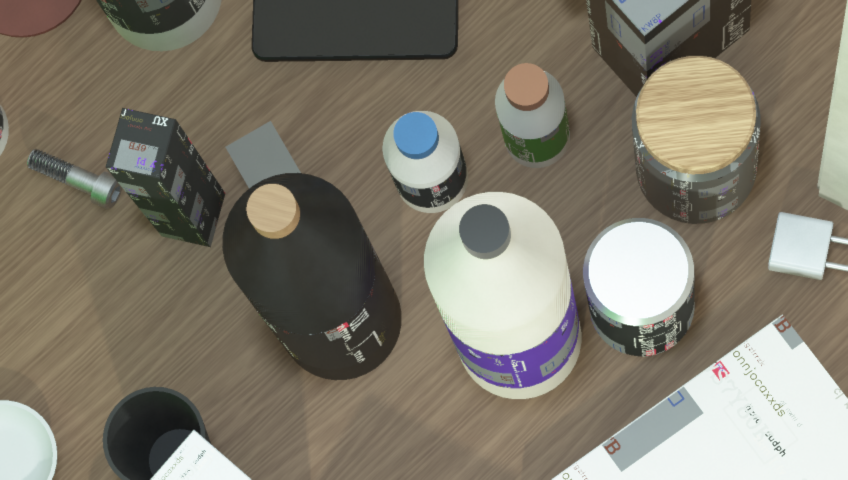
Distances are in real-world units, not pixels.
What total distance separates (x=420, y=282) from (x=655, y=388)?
0.184 m

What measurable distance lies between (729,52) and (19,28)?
52.5 centimetres

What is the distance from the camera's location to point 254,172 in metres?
1.846

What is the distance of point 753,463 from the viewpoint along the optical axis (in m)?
1.775

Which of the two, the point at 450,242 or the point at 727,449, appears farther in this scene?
the point at 727,449

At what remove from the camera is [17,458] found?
1857 mm

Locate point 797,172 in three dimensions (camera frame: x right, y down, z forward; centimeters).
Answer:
(26.6, -4.8, 185.3)

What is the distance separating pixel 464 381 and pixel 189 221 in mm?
224

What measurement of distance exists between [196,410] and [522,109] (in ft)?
0.985

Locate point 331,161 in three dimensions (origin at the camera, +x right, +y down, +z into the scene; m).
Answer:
(-0.067, -0.057, 1.891)

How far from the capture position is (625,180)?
1865 mm

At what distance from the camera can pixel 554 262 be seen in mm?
1605

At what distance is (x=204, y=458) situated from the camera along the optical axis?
165.0cm

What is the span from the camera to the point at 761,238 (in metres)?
1.844

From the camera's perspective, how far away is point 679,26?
175.0cm

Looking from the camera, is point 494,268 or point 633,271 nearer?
point 494,268

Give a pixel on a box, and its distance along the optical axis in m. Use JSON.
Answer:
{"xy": [165, 177], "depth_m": 1.720}

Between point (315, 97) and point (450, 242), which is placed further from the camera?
point (315, 97)
